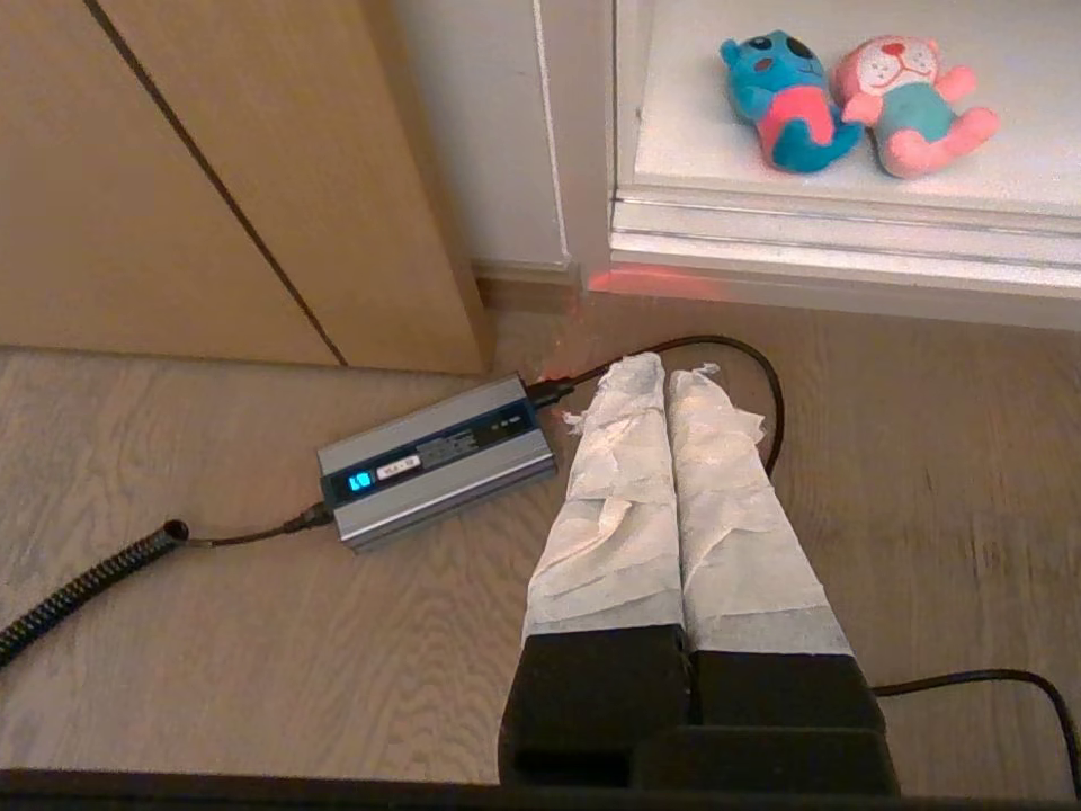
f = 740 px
Judging by the image, how wide do you think the grey power box @ x=464, y=448 is?
1. 10.8 centimeters
2. 45.4 centimeters
3. 5.2 centimeters
4. 22.1 centimeters
1
I'd like the real length of the grey power box @ x=464, y=448, please.
1. 9.9 centimeters
2. 21.7 centimeters
2
What is the depth value of the grey power box @ x=464, y=448?
1. 34.8 centimeters
2. 73.2 centimeters
2
